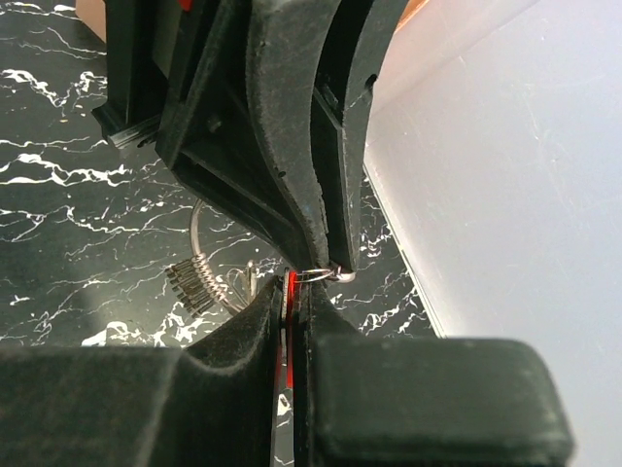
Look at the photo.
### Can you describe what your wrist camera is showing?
Dark gripper jaws hang over a black marble-patterned surface with white veins, near a coiled metal wire object and a large pale panel on the right.

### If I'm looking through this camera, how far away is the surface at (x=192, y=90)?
Around 9.8 centimetres.

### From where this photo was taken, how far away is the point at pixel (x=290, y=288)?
Around 13.5 centimetres.

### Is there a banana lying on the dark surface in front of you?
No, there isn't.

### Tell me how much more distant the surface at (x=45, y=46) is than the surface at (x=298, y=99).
Around 37.7 centimetres.

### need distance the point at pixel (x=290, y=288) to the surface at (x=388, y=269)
Around 58.4 centimetres.

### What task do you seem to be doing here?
You seem to be handling a small metal wire item with your gripper.

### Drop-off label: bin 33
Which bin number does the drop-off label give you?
Bin 33

